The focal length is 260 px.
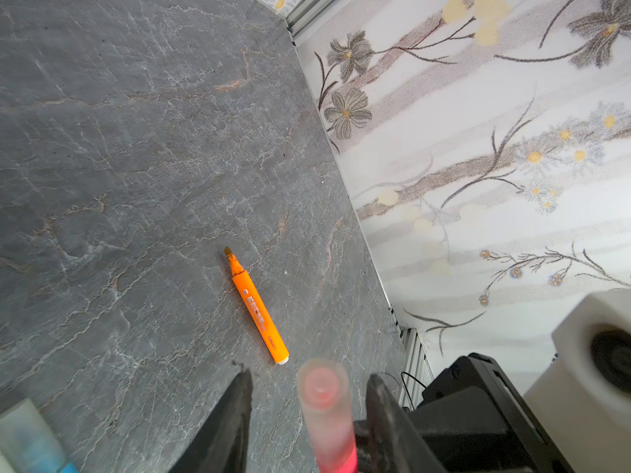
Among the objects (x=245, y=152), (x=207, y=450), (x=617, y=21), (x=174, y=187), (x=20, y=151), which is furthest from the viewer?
(x=617, y=21)

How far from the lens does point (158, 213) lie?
0.20m

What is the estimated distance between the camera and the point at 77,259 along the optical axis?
155 millimetres

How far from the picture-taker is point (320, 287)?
369 millimetres

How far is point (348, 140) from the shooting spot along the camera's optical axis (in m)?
0.61

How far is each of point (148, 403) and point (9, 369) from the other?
2.83 inches

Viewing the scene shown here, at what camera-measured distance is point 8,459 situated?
0.383ft

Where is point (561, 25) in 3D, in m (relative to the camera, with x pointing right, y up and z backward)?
(0.383, 0.309, -0.421)

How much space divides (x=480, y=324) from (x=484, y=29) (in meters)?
0.54

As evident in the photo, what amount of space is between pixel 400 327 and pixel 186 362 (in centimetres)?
59.8

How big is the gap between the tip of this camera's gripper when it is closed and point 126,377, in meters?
0.14

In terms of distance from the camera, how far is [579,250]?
1.618 ft

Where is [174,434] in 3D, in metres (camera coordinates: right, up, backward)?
(-0.095, -0.124, -0.174)

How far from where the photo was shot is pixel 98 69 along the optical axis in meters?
0.19

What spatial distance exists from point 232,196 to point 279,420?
211 millimetres

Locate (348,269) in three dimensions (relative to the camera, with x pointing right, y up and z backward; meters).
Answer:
(0.057, -0.053, -0.460)

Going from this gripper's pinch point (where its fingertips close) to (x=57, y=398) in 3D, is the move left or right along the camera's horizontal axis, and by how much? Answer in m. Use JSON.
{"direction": "left", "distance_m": 0.132}

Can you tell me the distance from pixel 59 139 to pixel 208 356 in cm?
17.3

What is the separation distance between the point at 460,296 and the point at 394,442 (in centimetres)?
62.3

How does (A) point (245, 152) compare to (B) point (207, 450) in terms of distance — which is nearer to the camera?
(B) point (207, 450)

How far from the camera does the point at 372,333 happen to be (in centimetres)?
47.3

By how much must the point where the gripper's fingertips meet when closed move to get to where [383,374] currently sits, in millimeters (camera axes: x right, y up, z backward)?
(122, -176, -373)

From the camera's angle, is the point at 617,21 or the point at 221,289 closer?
the point at 221,289

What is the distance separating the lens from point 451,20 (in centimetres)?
47.4

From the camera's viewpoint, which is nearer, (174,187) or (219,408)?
(219,408)

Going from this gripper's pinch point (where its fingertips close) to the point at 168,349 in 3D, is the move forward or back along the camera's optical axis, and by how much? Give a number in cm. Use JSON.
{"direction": "forward", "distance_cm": 9.0}

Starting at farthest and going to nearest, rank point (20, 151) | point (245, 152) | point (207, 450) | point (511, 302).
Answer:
1. point (511, 302)
2. point (245, 152)
3. point (20, 151)
4. point (207, 450)
